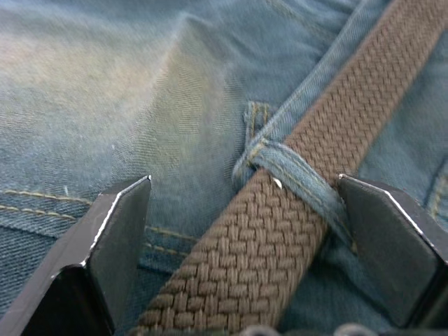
What is the depth value of the belt at pixel (238, 258)?
=> 7.4 cm
Looking at this photo, is the surface at (319, 252) or the surface at (273, 18) farther from where the picture was taken?
=> the surface at (273, 18)
dist the belt at pixel (238, 258) to the surface at (301, 108)?
=> 7.7 cm
Find the distance between the surface at (304, 119) and the camera.
=> 10.9 cm
How far would I have to move to get from the surface at (381, 324) to the surface at (304, 119) in a straight line?
=> 7.3 cm
So how far is the surface at (273, 18) from the surface at (197, 263)?
=> 14.6 cm
